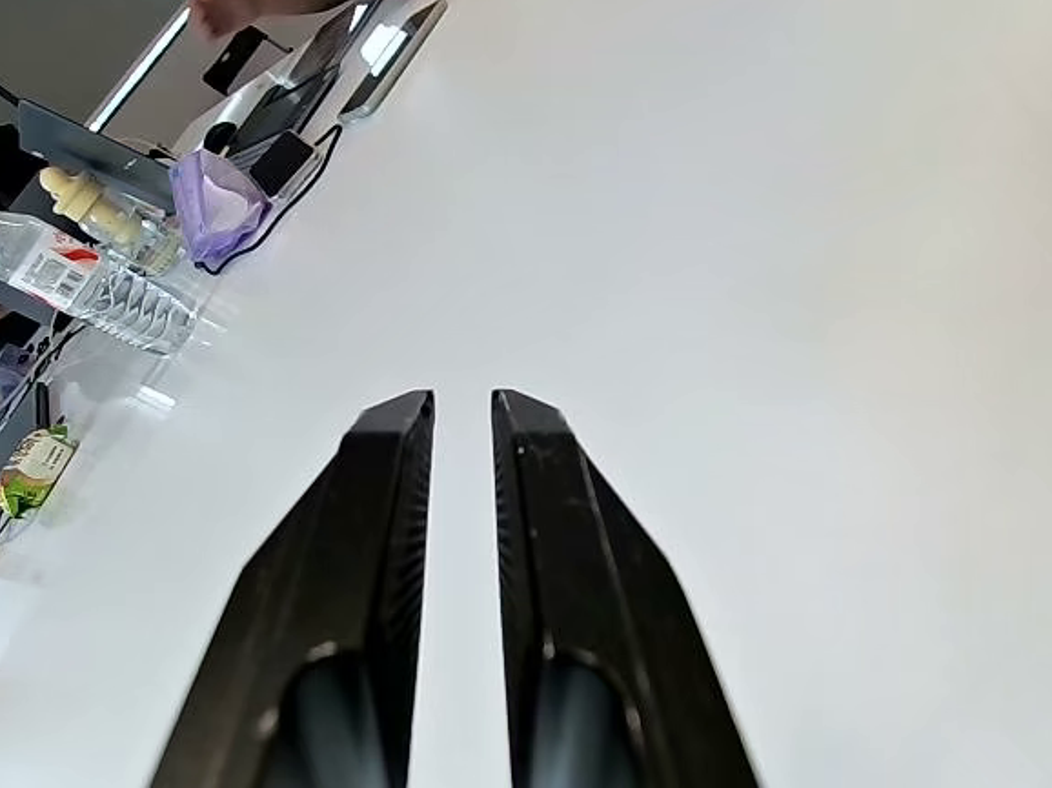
Prompt: Which way, left or right, should the laptop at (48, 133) be dragged across the image to reach the purple pouch?
Response: right

Prompt: Compared to the phone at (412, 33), does the purple pouch lie to the left or the right in this wrist-camera image?
Response: left

Prompt: Can you confirm whether the purple pouch is narrower than 20 centimeters?
Response: yes

Prompt: Is the purple pouch down or up from the phone, going by the image?
Response: down

